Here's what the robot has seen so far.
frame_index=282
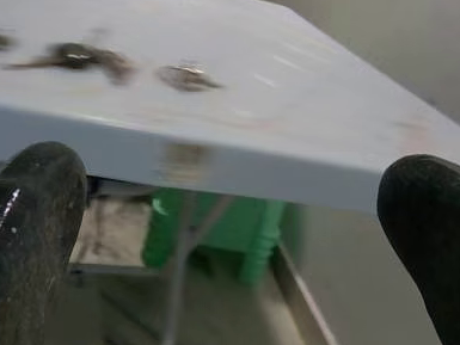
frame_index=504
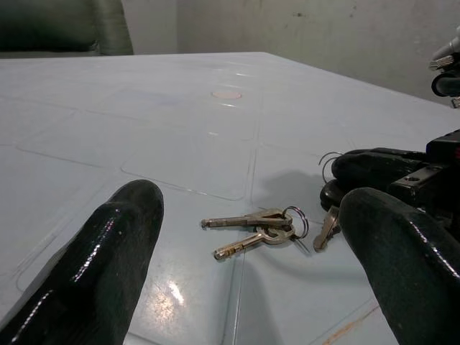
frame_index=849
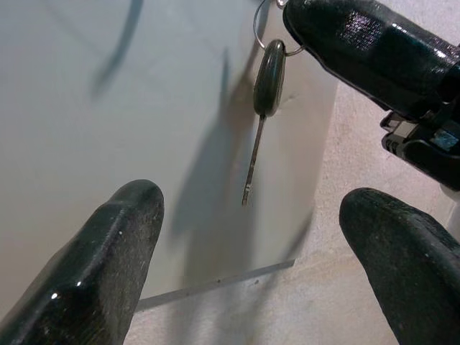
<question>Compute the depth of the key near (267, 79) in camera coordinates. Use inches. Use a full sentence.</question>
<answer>The depth at the key near (267, 79) is 5.7 inches.</answer>
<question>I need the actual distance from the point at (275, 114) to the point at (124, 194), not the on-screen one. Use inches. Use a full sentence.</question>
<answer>distance from the point at (275, 114) to the point at (124, 194) is roughly 4.3 inches</answer>
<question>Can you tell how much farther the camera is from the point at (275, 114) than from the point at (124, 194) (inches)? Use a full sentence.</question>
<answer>Relative to the camera, the point at (275, 114) is deeper than the point at (124, 194) by 3.4 inches.</answer>
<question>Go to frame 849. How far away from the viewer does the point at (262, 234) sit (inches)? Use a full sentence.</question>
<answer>The point at (262, 234) is at a depth of 7.9 inches.</answer>
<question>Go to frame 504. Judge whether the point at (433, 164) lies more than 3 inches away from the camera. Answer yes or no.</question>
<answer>Yes</answer>
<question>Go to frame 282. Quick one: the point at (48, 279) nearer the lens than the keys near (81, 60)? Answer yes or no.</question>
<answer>Yes</answer>
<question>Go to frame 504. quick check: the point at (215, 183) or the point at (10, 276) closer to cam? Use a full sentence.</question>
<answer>Of the point at (215, 183) and the point at (10, 276), the shallower in depth is the point at (10, 276).</answer>
